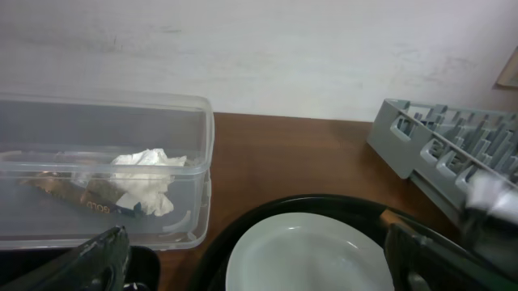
<question>Where in the image can you see the pale grey-green plate?</question>
<answer>column 307, row 258</answer>
<question>tub visible? Reply YES or NO.</question>
<answer>YES</answer>
